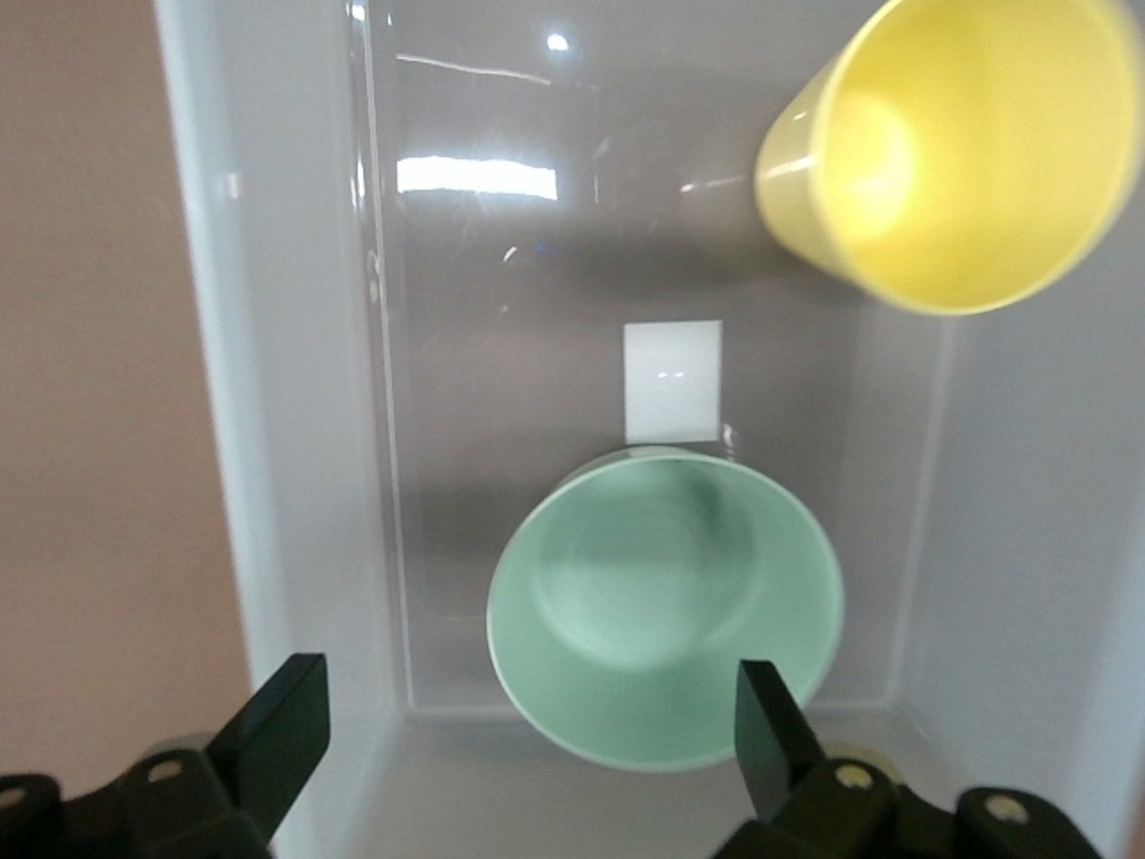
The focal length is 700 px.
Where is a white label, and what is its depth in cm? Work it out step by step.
Position in the image: (671, 382)
Edge pixels: (623, 382), (720, 382)
Apparent size = 720 − 623 = 97 px
Physical size ≈ 3.6 cm
Distance = focal length × physical size / apparent size = 700 × 3.6 / 97 = 26.0 cm
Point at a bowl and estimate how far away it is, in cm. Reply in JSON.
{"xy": [668, 603], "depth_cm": 28.5}
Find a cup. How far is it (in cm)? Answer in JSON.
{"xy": [947, 151], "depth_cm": 22.1}
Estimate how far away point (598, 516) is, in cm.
27.3
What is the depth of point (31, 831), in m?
0.094
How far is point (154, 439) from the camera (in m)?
0.258
